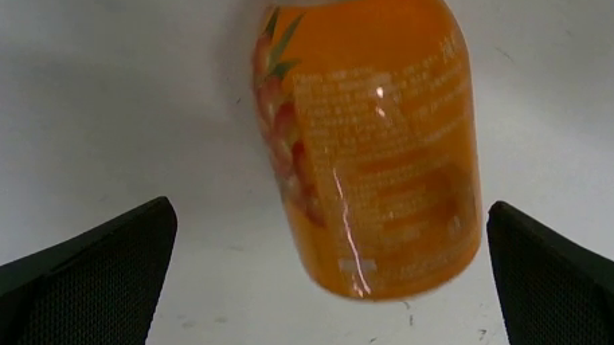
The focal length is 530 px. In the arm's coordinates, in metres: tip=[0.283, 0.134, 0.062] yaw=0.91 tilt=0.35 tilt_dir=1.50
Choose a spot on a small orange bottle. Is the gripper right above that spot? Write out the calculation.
Small orange bottle: pixel (371, 142)
Where the gripper would land: (330, 207)
Offset right in the image: about 0.010 m
Offset up in the image: about 0.027 m
Image right, in the arm's axes = (cos(yaw), sin(yaw)) = (cos(0.91), sin(0.91)) = (0.614, 0.790)
Image up, in the arm's axes = (-sin(yaw), cos(yaw)) = (-0.790, 0.614)
Move = offset right * image right + offset up * image up = 0.010 * (0.614, 0.790) + 0.027 * (-0.790, 0.614) = (-0.015, 0.024) m
New position = tip + move = (0.283, 0.134) + (-0.015, 0.024) = (0.268, 0.158) m
Length of the move = sqrt((-0.015)^2 + 0.024^2) = 0.028 m
Lined up (within 0.02 m)? 0.028 >= 0.02, so no
